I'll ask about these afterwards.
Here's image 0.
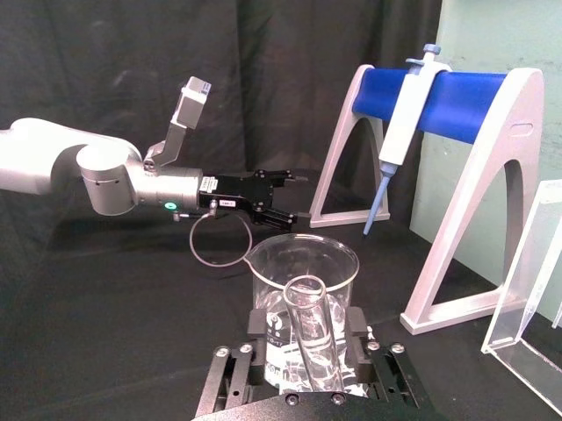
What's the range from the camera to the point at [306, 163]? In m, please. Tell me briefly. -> Roughly 0.977 m from the viewpoint.
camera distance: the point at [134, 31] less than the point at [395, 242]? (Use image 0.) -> No
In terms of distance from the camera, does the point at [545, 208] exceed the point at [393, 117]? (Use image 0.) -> No
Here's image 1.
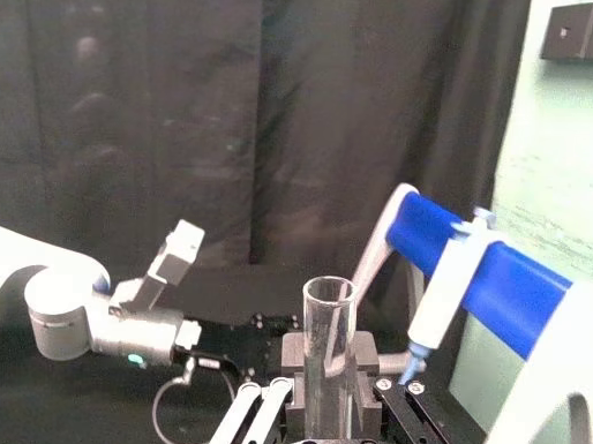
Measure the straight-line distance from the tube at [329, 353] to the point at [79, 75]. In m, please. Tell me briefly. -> The distance is about 0.745 m.
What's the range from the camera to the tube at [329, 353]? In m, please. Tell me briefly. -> Close to 0.162 m.
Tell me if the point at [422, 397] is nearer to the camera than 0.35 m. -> Yes
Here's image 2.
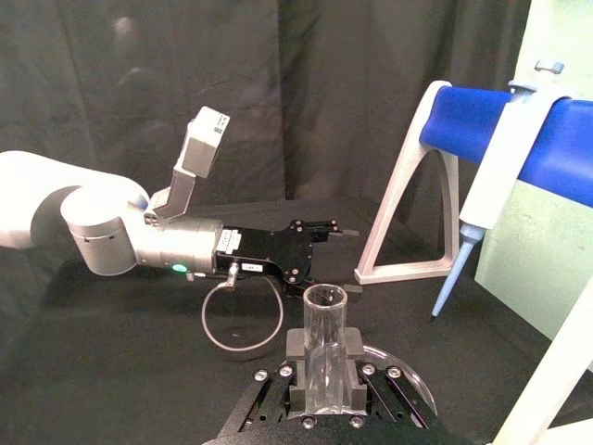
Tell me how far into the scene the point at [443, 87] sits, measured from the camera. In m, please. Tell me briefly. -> Depth: 0.430 m.
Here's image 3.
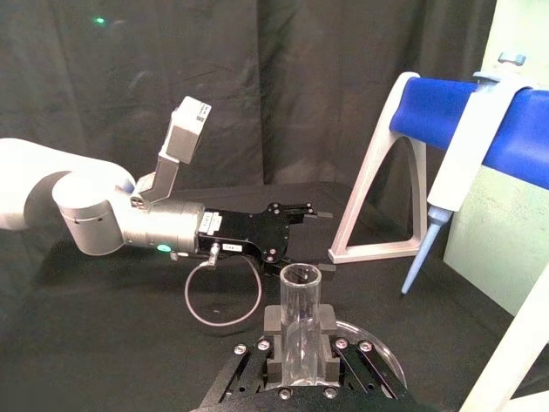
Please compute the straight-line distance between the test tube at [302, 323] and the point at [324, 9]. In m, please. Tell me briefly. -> Estimated: 0.736 m.
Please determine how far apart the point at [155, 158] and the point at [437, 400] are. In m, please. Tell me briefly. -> approx 0.664 m
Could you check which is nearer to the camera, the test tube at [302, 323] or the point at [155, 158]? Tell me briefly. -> The closer one is the test tube at [302, 323].
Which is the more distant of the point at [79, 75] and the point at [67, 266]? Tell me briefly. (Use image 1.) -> The point at [79, 75] is deeper.
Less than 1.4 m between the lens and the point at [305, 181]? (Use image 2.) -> Yes
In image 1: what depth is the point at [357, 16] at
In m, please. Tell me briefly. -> It's about 0.820 m away.
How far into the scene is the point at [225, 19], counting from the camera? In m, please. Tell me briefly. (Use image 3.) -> The depth is 0.659 m.
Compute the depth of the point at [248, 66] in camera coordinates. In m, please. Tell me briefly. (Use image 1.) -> It's about 0.785 m away.
